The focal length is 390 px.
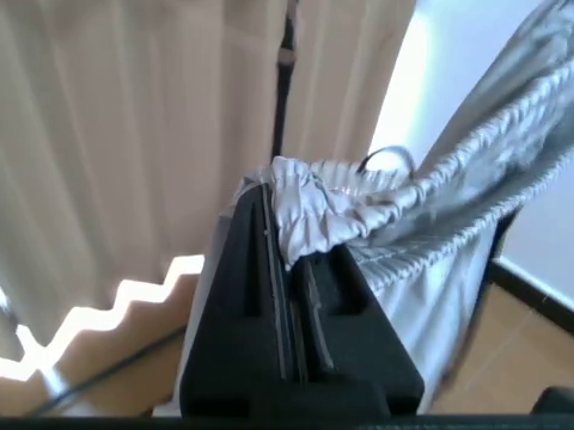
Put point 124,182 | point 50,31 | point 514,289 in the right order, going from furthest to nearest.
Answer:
1. point 514,289
2. point 124,182
3. point 50,31

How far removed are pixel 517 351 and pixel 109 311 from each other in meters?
1.24

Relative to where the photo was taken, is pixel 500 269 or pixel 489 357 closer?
pixel 489 357

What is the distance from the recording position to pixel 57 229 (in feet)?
2.84

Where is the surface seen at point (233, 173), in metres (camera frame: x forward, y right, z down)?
(1.164, -0.161, -0.125)

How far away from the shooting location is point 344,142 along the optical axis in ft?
4.92

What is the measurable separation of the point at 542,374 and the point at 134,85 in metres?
1.36

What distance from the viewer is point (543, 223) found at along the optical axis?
1328 mm

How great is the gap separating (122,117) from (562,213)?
128.4cm

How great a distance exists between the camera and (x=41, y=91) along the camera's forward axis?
679 millimetres

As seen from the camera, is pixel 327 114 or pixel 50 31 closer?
pixel 50 31

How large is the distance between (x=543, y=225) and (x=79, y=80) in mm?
1384

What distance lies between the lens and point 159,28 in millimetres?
781

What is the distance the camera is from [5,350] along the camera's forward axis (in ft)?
3.10

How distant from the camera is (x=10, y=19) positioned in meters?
0.59

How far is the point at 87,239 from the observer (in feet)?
3.05

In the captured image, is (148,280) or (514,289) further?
(514,289)

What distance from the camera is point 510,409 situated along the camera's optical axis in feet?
3.71

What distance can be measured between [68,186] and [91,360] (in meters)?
0.52

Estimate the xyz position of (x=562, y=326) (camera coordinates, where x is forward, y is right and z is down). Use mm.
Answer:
(1360, 882, 361)

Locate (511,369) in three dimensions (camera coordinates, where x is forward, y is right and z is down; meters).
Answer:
(1.214, 0.648, 0.452)

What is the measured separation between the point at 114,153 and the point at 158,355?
580 millimetres

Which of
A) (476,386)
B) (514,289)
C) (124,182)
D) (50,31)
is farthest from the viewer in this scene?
(514,289)
